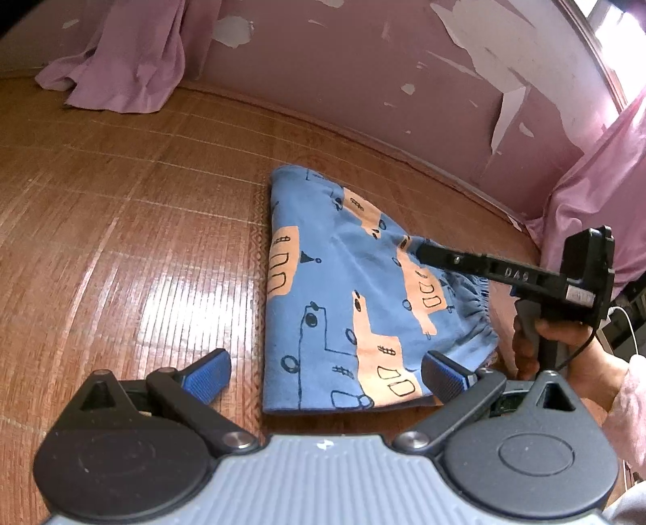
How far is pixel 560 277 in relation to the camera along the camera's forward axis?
0.622ft

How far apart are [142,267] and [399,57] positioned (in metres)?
0.569

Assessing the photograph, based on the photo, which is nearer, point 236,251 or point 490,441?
point 490,441

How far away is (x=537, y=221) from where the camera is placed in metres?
0.755

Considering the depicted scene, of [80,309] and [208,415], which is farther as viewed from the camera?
[80,309]

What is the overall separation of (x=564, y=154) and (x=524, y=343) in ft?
2.529

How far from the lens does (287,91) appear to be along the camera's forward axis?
0.481 metres

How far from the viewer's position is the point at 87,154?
0.198 metres

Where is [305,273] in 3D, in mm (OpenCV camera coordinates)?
(-13, -4, 183)

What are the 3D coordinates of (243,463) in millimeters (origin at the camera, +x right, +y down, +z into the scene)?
(-17, 38, 52)

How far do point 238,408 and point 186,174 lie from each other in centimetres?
21.1

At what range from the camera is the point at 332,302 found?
0.180 meters

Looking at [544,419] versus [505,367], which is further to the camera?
[505,367]

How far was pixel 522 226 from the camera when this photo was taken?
0.751m

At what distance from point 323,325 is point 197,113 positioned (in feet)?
1.120

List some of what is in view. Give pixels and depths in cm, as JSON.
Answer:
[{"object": "woven bamboo mat", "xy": [133, 226], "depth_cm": 18.3}]

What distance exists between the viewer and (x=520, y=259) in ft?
1.839

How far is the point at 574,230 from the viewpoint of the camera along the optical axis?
554 millimetres
